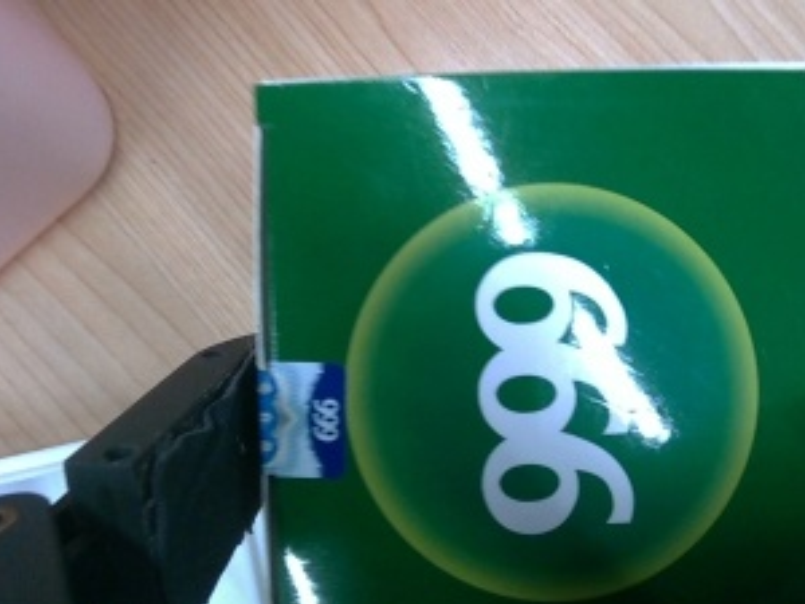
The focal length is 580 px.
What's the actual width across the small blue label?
around 11 millimetres
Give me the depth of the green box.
around 78 millimetres
